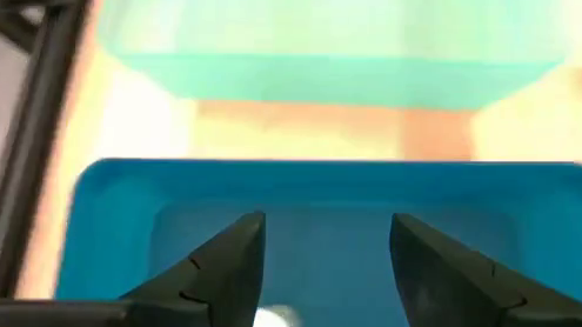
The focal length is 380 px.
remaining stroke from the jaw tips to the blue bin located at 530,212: 10 cm.
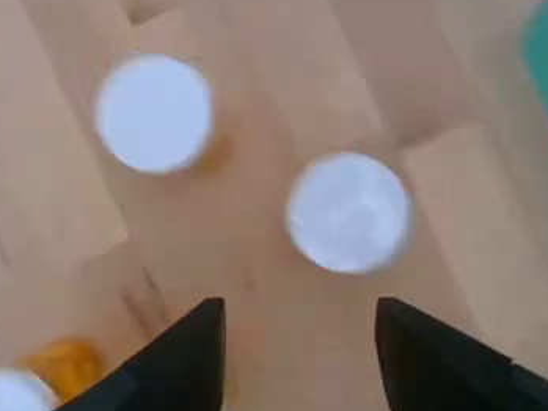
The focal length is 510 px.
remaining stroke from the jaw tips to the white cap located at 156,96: 10 cm.
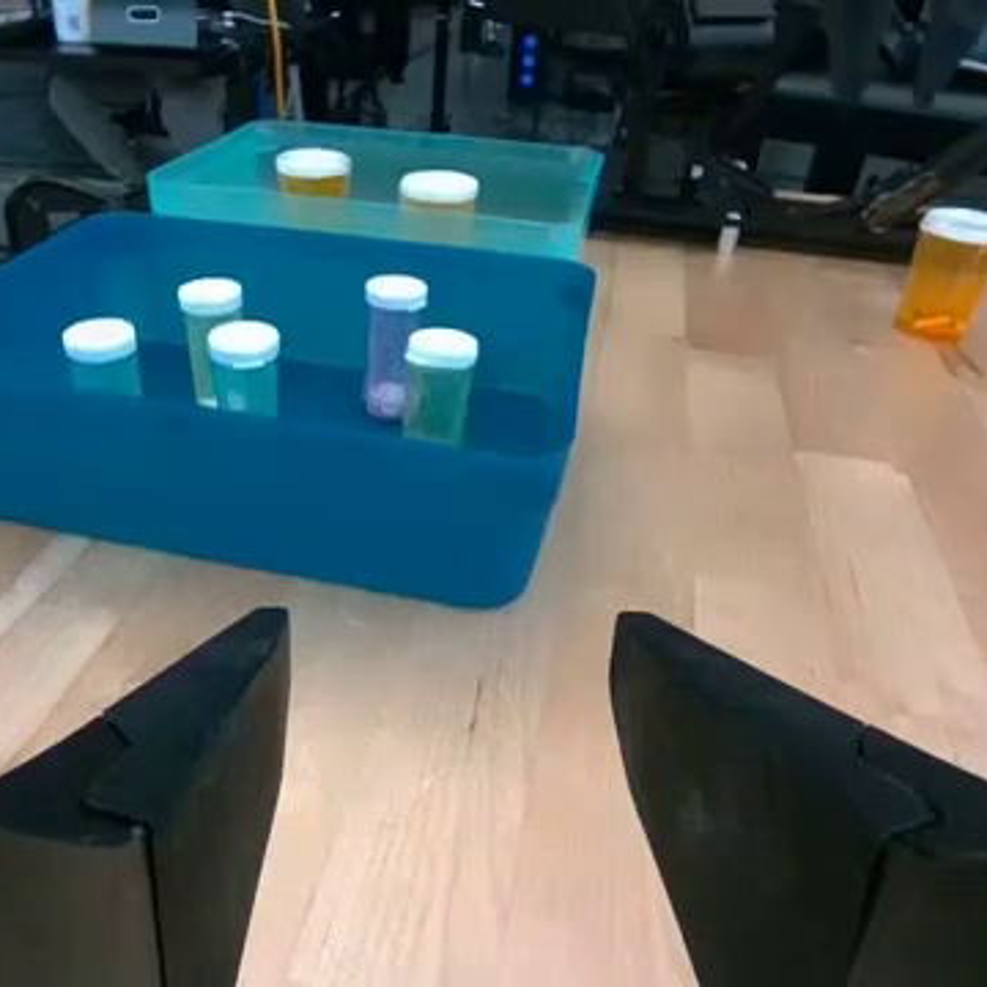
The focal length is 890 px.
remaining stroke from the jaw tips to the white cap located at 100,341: 24 cm.
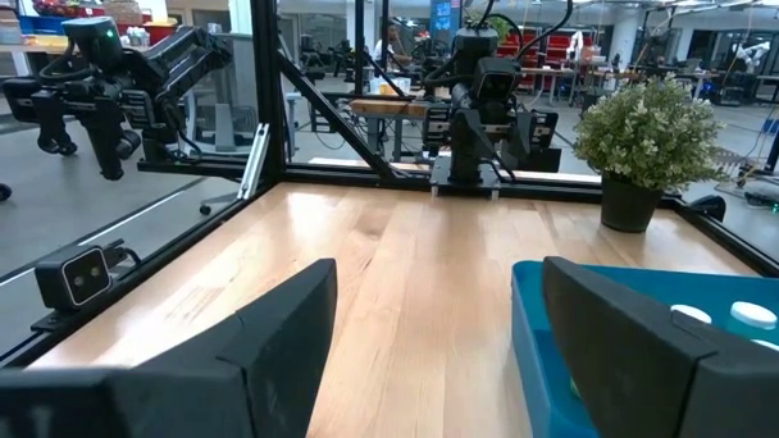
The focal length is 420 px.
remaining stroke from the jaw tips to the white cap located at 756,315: 17 cm.
